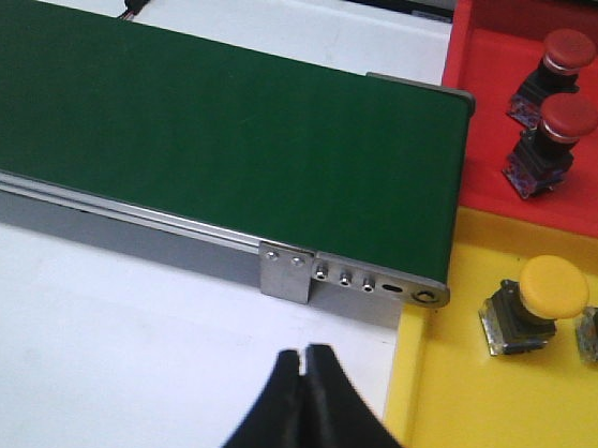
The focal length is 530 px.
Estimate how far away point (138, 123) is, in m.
0.34
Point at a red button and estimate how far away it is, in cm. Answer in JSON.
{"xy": [568, 47], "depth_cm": 38.5}
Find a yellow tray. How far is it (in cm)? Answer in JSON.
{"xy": [539, 431], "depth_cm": 32.2}
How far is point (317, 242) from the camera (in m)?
0.30
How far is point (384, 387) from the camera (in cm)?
33.3
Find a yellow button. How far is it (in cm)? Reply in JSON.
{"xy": [554, 288], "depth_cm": 28.7}
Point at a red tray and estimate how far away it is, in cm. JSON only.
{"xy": [496, 47], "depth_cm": 49.5}
